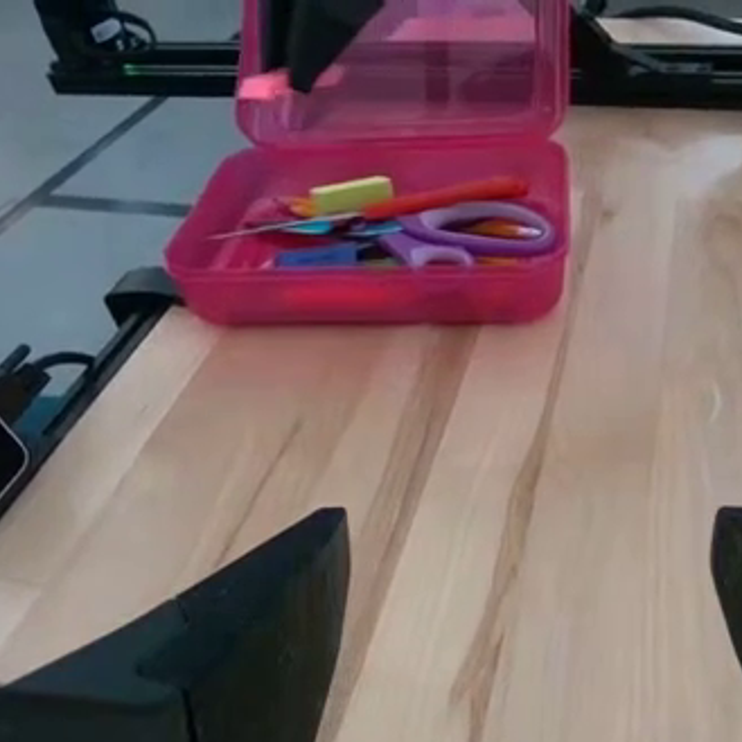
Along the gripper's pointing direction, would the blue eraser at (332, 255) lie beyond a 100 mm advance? Yes
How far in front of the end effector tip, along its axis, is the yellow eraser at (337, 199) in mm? 364 mm
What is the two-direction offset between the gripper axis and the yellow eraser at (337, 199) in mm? Left 85 mm, then up 19 mm
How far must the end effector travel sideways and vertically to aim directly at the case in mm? Left 27 mm, then up 71 mm
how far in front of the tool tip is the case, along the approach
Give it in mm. 434 mm
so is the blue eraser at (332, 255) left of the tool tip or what Yes
